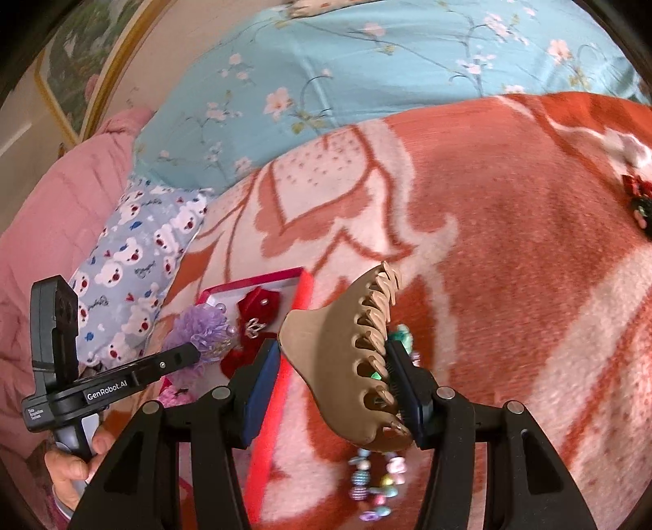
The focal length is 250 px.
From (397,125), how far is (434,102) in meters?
0.097

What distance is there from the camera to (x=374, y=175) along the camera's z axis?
0.359m

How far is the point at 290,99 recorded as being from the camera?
1.227ft

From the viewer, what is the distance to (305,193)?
0.420 m

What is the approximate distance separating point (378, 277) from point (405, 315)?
114 millimetres

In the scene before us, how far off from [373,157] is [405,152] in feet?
0.177

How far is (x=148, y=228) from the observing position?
47.5 centimetres

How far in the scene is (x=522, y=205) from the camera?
0.200m

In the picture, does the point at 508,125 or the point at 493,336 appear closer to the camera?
the point at 493,336

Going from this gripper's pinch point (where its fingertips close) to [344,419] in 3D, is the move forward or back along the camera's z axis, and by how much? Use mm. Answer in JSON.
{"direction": "back", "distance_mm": 39}

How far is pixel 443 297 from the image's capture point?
0.717ft

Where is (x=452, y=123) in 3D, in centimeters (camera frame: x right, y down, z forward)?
(18.6, -23.8, 29.7)

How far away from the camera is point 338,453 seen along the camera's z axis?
0.177m

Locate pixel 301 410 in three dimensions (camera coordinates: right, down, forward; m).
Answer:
(-0.028, 0.123, 0.213)

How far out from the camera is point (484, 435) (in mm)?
60

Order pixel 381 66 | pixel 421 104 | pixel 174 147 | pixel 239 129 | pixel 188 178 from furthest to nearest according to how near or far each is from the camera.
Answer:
pixel 188 178
pixel 174 147
pixel 239 129
pixel 421 104
pixel 381 66

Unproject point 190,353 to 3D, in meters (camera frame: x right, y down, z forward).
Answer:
(-0.124, 0.065, 0.190)

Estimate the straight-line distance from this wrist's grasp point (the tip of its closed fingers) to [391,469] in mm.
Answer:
107

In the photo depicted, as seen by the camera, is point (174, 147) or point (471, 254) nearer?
point (471, 254)

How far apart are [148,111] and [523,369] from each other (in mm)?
1117

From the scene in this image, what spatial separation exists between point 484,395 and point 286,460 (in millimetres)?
174

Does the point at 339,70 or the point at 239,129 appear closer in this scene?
the point at 339,70

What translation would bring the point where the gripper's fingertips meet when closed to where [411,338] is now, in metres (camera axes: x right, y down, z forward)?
(0.072, 0.017, 0.087)

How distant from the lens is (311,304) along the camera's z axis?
0.949 ft

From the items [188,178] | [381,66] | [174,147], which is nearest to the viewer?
[381,66]

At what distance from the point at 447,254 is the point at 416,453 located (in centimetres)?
19.1

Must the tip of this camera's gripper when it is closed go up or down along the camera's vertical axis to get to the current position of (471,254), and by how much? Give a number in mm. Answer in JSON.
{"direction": "up", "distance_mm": 62}
